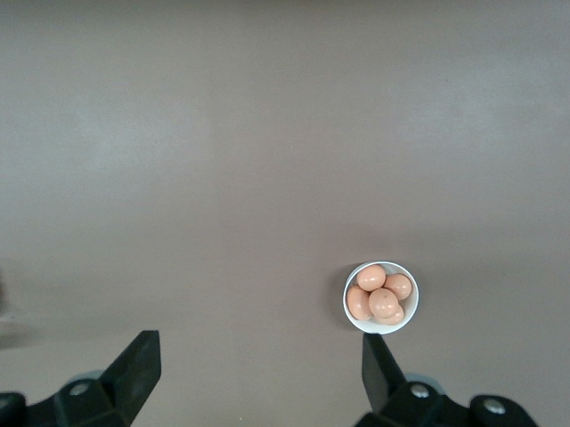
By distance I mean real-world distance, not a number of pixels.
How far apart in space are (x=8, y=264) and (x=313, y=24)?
632 millimetres

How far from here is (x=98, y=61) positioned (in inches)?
20.91

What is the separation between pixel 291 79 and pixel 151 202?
11.73 inches

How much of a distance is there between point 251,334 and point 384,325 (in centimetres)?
22.1

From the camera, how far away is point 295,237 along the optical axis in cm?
56.9

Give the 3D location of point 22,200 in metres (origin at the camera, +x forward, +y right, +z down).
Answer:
(0.556, -0.431, -0.023)

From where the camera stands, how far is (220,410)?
604mm

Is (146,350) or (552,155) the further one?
(552,155)

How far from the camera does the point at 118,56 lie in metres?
0.531

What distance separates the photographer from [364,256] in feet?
1.884

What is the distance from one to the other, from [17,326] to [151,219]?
0.987 feet

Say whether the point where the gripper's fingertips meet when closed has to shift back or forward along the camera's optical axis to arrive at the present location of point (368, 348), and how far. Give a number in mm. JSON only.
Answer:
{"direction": "back", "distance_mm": 27}

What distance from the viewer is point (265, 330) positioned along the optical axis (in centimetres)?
58.8

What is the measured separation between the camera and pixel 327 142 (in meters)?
0.551

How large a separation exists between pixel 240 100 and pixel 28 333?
53.4cm

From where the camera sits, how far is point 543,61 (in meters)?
0.540

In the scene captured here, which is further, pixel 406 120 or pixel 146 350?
pixel 406 120

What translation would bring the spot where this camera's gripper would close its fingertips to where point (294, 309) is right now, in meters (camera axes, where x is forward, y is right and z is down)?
(0.420, 0.023, 0.100)

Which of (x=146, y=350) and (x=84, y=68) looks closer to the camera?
(x=146, y=350)

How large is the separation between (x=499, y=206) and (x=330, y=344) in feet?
1.198

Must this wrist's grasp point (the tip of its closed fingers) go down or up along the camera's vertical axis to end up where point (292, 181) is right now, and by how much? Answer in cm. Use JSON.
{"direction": "up", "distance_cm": 11.5}

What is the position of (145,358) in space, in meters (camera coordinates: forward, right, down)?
(0.134, -0.056, 0.057)

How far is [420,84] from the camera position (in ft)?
1.778

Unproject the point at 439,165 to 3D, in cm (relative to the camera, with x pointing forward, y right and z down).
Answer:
(55.8, 24.8, -8.1)

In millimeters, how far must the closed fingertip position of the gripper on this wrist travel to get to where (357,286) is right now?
412
